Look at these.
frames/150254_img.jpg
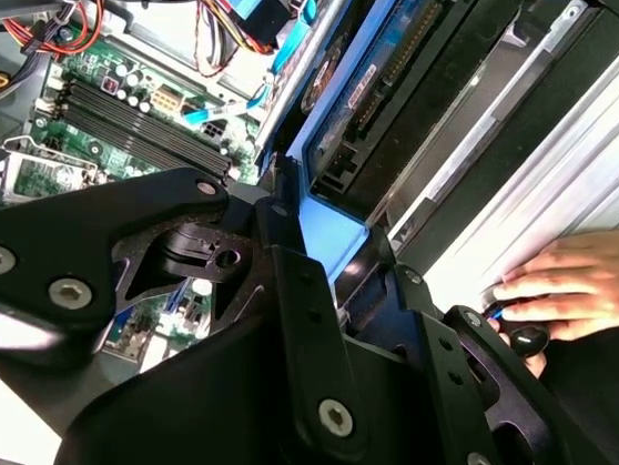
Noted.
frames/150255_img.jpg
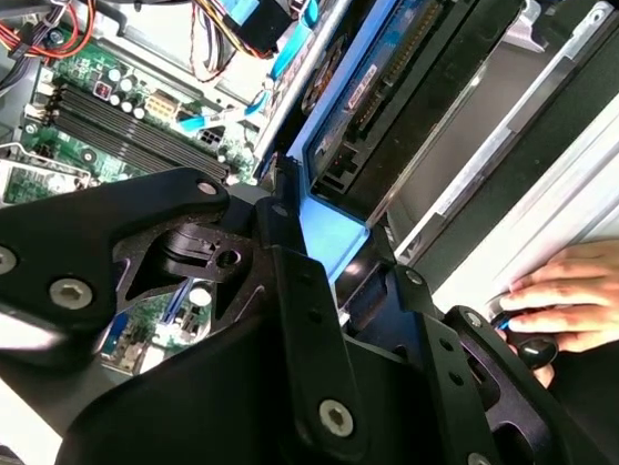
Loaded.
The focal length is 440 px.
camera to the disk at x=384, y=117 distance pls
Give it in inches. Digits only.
5.3
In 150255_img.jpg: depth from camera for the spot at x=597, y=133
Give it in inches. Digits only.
14.4
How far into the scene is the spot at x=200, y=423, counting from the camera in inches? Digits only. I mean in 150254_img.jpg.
2.4
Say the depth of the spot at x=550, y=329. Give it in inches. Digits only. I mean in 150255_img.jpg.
15.8
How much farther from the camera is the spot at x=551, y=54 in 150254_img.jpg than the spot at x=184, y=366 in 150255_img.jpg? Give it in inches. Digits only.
4.3
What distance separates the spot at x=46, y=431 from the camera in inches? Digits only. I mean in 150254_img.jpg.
2.3
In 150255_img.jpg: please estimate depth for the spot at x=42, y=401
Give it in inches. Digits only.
2.4
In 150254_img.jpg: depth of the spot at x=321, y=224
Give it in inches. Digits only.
5.6
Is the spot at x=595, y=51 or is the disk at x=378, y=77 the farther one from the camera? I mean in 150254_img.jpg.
spot at x=595, y=51
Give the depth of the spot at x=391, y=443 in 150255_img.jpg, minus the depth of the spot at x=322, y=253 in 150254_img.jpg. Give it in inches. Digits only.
-2.9
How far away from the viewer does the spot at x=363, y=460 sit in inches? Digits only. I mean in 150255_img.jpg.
2.4
